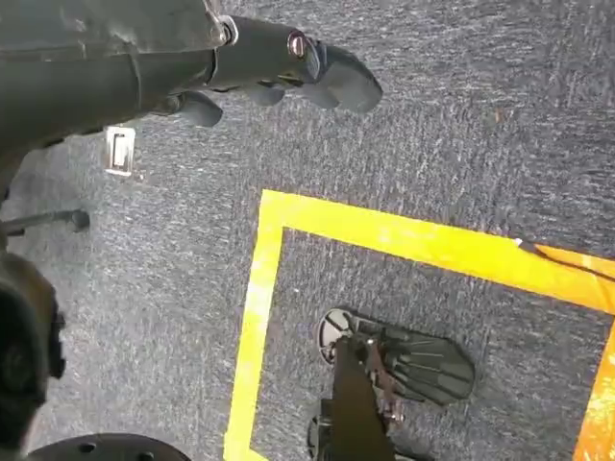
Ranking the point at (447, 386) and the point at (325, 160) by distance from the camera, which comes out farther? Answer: the point at (325, 160)
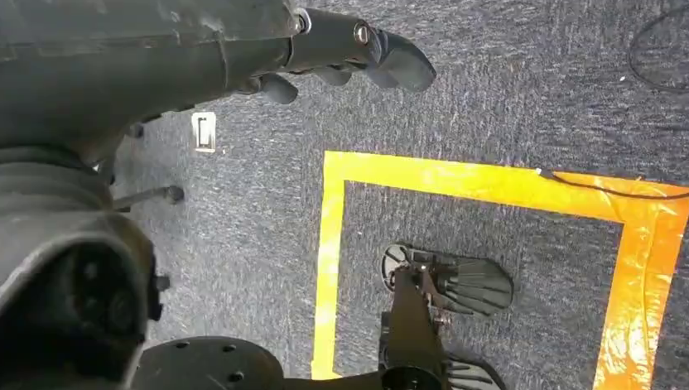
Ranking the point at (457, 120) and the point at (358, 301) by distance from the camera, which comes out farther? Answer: the point at (358, 301)
